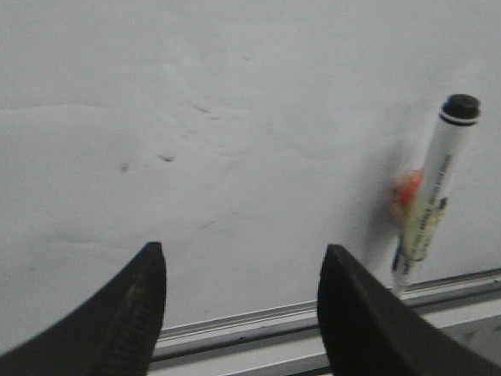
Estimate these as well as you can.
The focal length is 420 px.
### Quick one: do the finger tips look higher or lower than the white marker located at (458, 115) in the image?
lower

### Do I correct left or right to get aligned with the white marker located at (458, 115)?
right

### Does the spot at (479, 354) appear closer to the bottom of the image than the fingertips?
yes

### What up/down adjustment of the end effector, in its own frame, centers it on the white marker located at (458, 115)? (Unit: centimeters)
up 2.4 centimeters

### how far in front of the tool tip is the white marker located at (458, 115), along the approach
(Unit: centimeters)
7.1 centimeters

